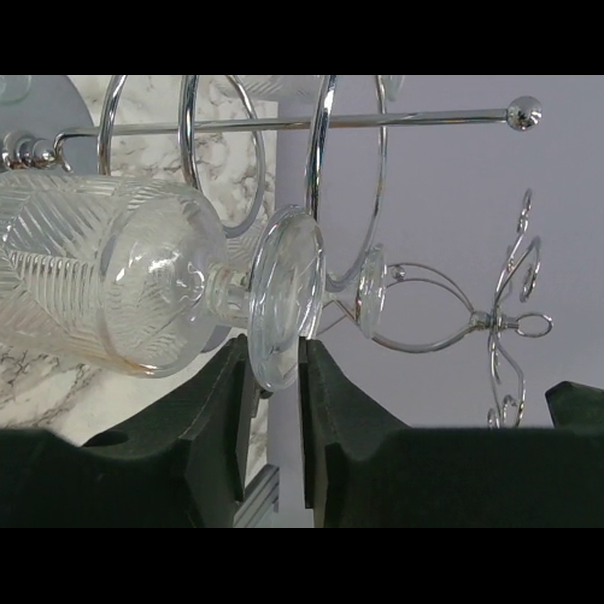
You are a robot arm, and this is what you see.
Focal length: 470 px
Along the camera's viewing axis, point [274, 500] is 865 mm out.
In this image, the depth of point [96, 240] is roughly 134 mm.
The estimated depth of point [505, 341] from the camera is 690 mm.
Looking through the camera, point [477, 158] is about 665 mm away.
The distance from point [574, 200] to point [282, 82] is 518 mm.
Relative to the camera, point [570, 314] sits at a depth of 655 mm.
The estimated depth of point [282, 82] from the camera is 279 mm.
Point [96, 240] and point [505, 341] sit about 664 mm from each other.
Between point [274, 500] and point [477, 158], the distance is 668 mm.
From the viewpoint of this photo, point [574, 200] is 632 mm away.
